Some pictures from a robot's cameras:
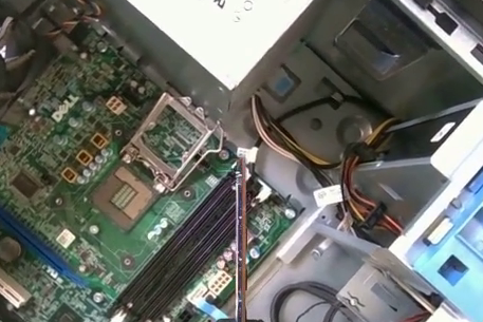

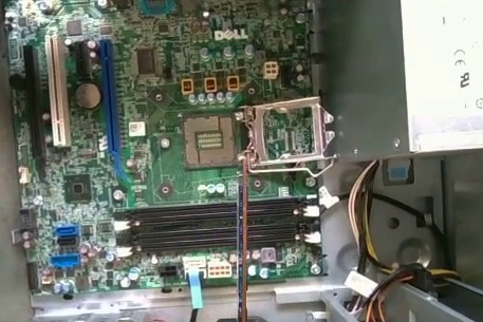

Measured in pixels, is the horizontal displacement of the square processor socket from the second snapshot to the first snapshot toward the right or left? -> left
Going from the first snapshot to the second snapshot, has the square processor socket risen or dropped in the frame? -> risen
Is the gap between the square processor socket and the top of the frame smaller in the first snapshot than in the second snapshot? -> no
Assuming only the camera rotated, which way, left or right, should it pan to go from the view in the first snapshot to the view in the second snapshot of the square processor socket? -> left
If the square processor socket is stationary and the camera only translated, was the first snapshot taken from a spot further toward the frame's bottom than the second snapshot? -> no
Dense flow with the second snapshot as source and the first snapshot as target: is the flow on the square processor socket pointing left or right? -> left
